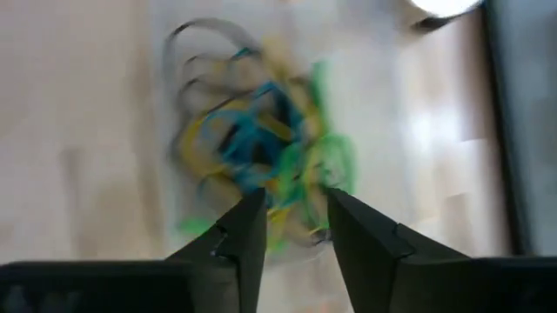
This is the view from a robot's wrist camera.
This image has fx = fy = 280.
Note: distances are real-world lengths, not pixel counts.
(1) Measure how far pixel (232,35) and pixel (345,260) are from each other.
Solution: It comes to 19cm.
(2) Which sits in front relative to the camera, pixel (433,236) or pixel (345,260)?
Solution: Pixel (345,260) is nearer.
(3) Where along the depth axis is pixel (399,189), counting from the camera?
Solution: The camera is 27cm from pixel (399,189).
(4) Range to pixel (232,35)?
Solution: It's about 22cm away.
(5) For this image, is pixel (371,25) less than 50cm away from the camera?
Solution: Yep.
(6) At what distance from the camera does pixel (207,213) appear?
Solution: 20cm.
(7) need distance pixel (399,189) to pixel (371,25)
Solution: About 16cm apart.
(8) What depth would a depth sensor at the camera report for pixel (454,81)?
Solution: That's 31cm.
